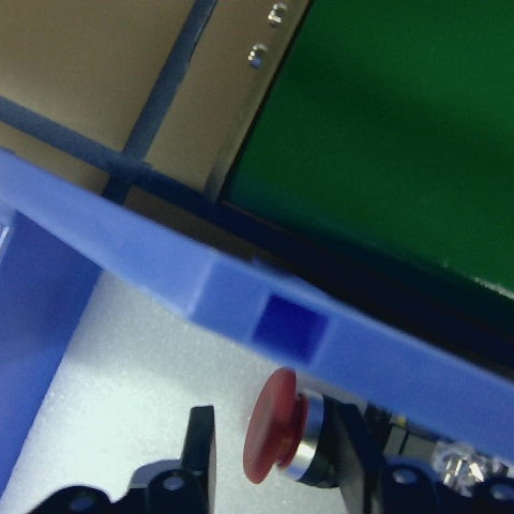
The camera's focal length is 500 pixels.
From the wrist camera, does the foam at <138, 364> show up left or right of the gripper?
left

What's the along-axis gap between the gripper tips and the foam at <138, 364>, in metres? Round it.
0.03m

